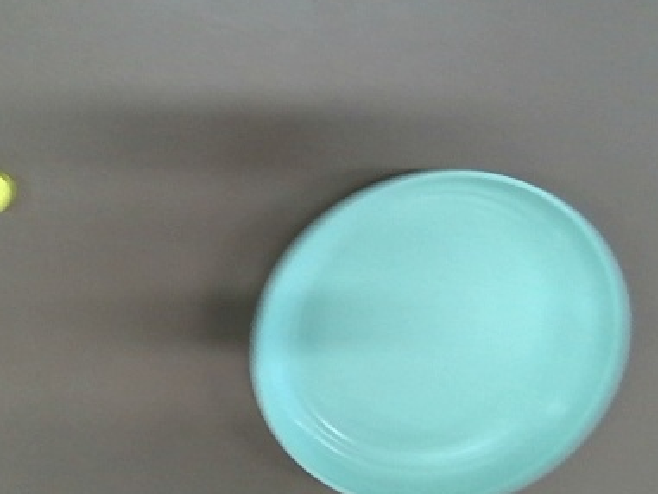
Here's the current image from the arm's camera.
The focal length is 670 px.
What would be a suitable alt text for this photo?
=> A turquoise plate rests on a plain grey-brown surface, with a bit of something yellow at the left edge.
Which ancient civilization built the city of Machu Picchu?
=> The Inca civilization built Machu Picchu in the 15th century.
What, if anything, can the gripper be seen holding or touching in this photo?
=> Nothing visible
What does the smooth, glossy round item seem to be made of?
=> Glazed ceramic or plastic
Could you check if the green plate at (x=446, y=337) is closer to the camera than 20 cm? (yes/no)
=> no
